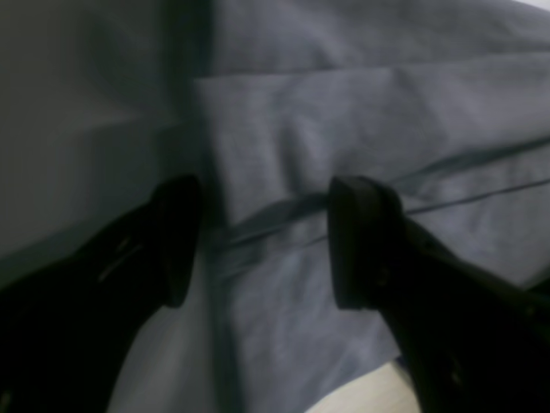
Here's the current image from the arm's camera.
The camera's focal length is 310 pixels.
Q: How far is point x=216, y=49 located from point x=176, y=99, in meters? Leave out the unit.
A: 0.024
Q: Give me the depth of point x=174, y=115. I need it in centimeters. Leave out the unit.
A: 11.7
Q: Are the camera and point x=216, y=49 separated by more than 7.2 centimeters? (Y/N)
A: Y
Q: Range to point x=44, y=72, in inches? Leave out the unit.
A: 3.9
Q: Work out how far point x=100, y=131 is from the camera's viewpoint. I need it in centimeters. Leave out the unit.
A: 11.0
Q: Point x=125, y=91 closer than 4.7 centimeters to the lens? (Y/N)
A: N
